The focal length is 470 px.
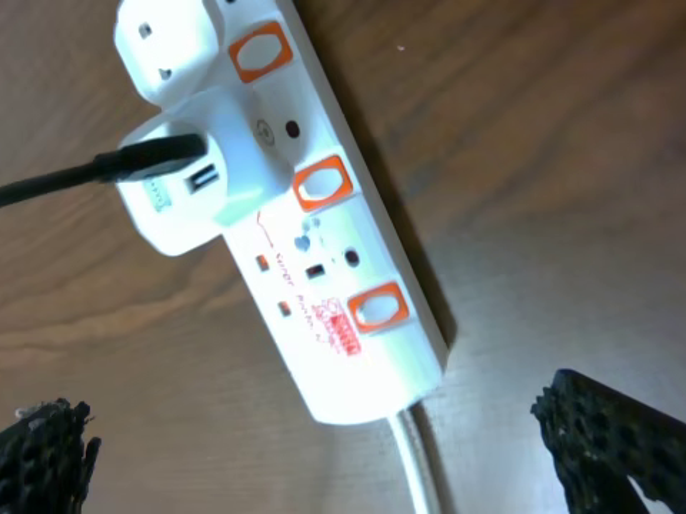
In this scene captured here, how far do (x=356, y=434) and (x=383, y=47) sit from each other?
18.4 centimetres

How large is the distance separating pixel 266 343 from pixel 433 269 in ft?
0.326

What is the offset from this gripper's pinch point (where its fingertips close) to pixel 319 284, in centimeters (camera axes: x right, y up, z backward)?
(0.0, 2.3, -9.5)

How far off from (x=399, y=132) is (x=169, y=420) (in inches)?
9.29

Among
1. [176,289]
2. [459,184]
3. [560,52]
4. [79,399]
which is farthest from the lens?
[79,399]

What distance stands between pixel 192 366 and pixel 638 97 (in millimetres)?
246

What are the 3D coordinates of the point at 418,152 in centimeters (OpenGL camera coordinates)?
(2.9, 4.1, -18.5)

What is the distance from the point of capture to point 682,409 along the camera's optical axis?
0.599 feet

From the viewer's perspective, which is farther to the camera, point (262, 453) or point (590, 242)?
point (262, 453)

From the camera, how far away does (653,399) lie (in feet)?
0.607

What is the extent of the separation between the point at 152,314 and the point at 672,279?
0.818 feet

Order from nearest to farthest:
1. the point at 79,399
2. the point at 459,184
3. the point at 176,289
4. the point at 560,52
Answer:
the point at 560,52
the point at 459,184
the point at 176,289
the point at 79,399

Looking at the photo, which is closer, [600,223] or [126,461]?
[600,223]

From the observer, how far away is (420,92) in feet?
0.583

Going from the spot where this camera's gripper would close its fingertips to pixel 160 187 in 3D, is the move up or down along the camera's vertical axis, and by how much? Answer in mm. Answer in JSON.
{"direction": "up", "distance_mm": 60}

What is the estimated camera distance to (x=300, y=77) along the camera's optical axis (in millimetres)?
170

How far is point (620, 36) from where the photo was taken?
15.3 cm

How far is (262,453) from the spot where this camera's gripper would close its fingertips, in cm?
20.1

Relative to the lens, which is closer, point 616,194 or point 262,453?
point 616,194

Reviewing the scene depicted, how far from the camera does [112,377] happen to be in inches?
11.98

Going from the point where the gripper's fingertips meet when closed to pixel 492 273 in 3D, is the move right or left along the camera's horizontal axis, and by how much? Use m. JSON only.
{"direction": "right", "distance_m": 0.069}

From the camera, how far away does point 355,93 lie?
186 millimetres

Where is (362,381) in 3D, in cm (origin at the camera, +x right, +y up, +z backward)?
(0.7, -5.2, -19.7)

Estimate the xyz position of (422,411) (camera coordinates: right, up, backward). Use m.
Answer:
(0.037, -0.073, -0.223)

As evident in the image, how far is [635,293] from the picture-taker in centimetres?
17.6

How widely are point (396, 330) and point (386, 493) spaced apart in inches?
4.45

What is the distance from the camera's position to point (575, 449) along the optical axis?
8.1 centimetres
